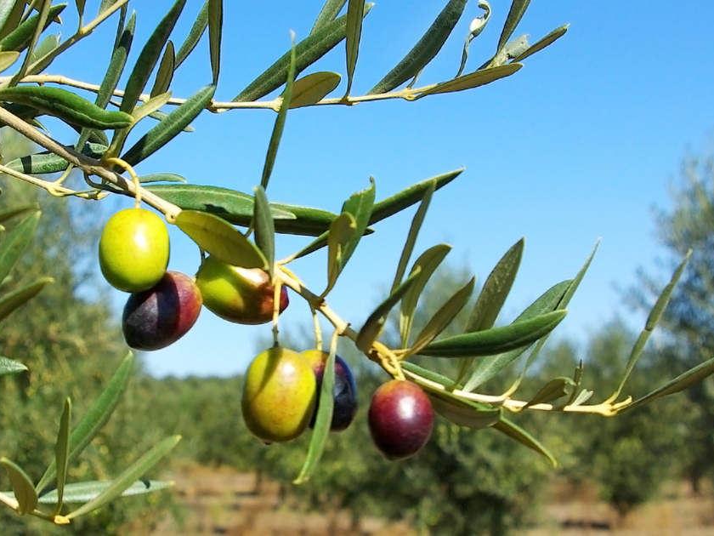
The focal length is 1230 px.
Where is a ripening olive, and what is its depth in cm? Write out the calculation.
Position in the image: (278, 396)
Edges: (272, 442), (284, 350)
Apparent size = sqrt((284 - 272)^2 + (442 - 350)^2) = 93 px
Physical size ≈ 2.2 cm
Depth = focal length * physical size / apparent size = 1230 * 2.2 / 93 = 29.1 cm
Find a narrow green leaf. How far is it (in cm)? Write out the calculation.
Position in the image: (243, 208)
Edges: (141, 179), (354, 219)
Apparent size = sqrt((354 - 141)^2 + (219 - 179)^2) = 217 px
Physical size ≈ 5.3 cm
Depth = focal length * physical size / apparent size = 1230 * 5.3 / 217 = 30.0 cm
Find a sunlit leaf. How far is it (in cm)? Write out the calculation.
Position in the image: (219, 239)
Edges: (177, 214), (265, 265)
Apparent size = sqrt((265 - 177)^2 + (265 - 214)^2) = 102 px
Physical size ≈ 2.2 cm
Depth = focal length * physical size / apparent size = 1230 * 2.2 / 102 = 26.5 cm
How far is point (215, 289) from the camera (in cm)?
29.5
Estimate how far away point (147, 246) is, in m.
0.28
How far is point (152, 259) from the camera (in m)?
0.29
